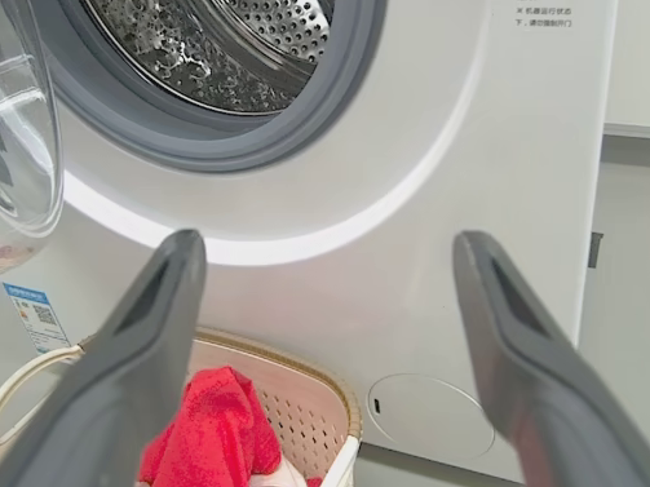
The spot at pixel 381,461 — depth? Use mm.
583
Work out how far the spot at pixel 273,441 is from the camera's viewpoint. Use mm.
507
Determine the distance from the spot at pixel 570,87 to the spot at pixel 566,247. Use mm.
103
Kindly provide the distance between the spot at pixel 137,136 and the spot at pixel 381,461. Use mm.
358
